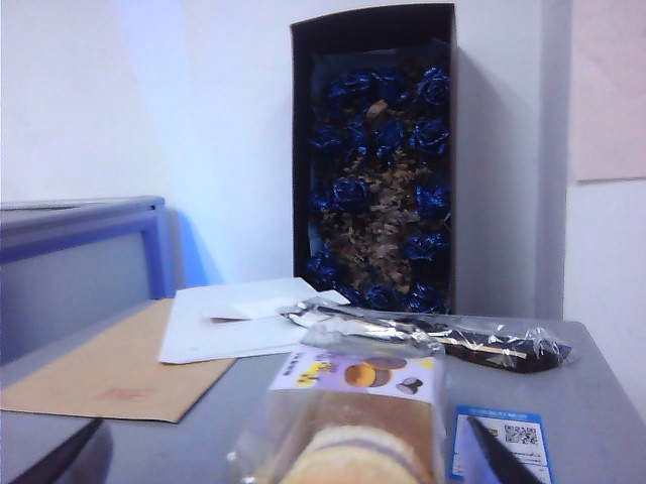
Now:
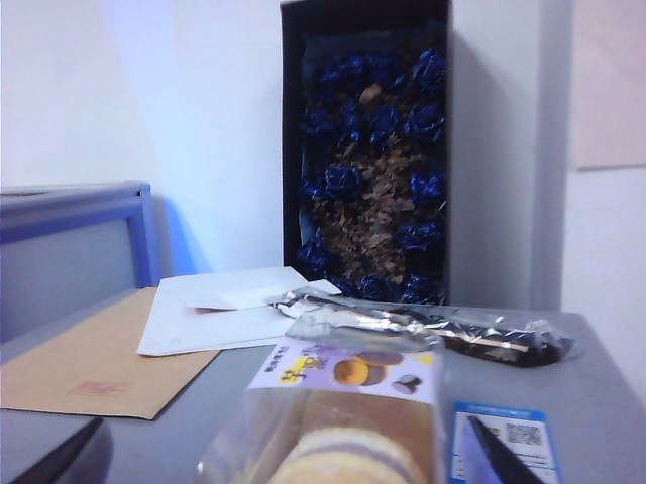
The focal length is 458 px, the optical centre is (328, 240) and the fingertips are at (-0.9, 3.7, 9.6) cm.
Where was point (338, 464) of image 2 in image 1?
[348, 457]
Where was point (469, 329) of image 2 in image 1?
[471, 337]
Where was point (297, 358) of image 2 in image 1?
[311, 363]
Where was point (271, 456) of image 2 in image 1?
[289, 450]
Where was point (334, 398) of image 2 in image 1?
[345, 399]
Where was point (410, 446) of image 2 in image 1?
[413, 442]
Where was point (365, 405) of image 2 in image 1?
[373, 405]
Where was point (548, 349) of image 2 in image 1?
[546, 356]
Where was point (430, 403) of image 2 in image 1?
[431, 403]
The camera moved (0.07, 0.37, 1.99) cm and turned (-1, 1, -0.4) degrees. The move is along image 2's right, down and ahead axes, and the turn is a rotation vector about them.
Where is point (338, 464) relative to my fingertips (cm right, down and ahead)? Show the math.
Same point in image 1: (348, 457)
Lens distortion: small
Without the rotation = (348, 457) rotated by (1, -1, 0.4) degrees = (338, 447)
Parallax in y = 447 − 464 = -17 px
Pixels from centre = 447 − 240 = 207 px
Depth = (focal length × move down − pixels from centre × move ahead) / parallax = (458 × 0.37 − 207 × 1.99) / (-17) = (169.46 − 411.93) / (-17) = -242.47 / (-17) = 14.3 cm
Right of the camera = (x − centre x) × depth / focal length = (338 − 328) × 14.3 / 458 = 0.3 cm
Down from the camera = (y − centre y) × depth / focal length = (464 − 240) × 14.3 / 458 = 7.0 cm
From the fingertips = (right, down, depth) − fingertips = (0.3, 7.0, 14.3) − (-0.9, 3.7, 9.6) = (1.2, 3.3, 4.7) cm
Between the fingers? no
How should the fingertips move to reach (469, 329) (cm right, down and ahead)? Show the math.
Same point in image 1: (471, 337)
Lens distortion: small
Without the rotation = (471, 337) rotated by (1, -1, 0.4) degrees = (461, 329)
Parallax in x = 461 − 469 = -8 px, too small to triangulate
Depth ≈ 32.8 cm
Right of the camera = (x − centre x) × depth / focal length = (469 − 328) × 32.8 / 458 = 10.1 cm
Down from the camera = (y − centre y) × depth / focal length = (329 − 240) × 32.8 / 458 = 6.4 cm
From the fingertips = (right, down, depth) − fingertips = (10.1, 6.4, 32.8) − (-0.9, 3.7, 9.6) = (11.0, 2.7, 23.2) cm
Between the fingers? no
